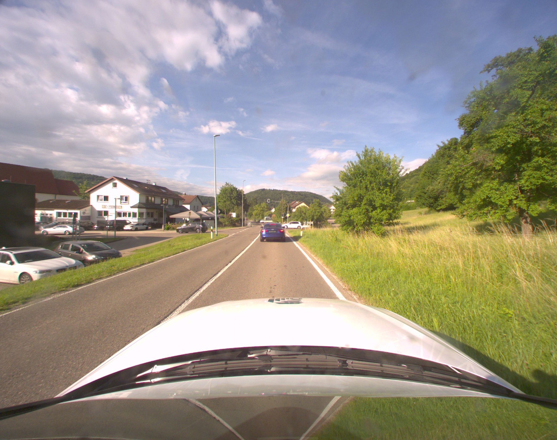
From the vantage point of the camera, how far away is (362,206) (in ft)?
45.0

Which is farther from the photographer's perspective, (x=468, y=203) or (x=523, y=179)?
(x=468, y=203)

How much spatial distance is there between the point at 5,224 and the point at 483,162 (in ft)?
110

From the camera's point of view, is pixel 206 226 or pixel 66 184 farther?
pixel 66 184

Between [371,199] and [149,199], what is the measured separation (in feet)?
158

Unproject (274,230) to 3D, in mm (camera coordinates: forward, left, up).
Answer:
(14238, 572, -789)

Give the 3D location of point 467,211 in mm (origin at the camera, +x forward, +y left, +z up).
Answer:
(12130, -10742, 404)

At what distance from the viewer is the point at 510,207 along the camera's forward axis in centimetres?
1035

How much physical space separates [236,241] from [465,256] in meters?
12.5

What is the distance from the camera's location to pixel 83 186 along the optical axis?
2120 inches

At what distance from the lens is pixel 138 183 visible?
46.6 m

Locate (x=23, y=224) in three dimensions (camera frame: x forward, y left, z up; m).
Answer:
(17.51, 21.79, -0.45)

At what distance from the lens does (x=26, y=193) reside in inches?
695

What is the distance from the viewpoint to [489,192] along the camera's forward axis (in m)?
10.2

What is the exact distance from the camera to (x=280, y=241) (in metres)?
15.0

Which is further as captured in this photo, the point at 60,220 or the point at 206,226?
the point at 60,220

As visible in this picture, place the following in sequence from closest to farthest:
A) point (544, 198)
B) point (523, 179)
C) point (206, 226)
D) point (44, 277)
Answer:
point (44, 277)
point (544, 198)
point (523, 179)
point (206, 226)

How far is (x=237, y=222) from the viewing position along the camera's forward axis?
5646 cm

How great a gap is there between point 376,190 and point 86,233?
4146cm

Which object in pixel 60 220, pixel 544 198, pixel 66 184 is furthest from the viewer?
pixel 66 184

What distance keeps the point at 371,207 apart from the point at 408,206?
7797 cm

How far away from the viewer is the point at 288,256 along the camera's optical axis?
344 inches

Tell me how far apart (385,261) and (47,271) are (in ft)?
44.5
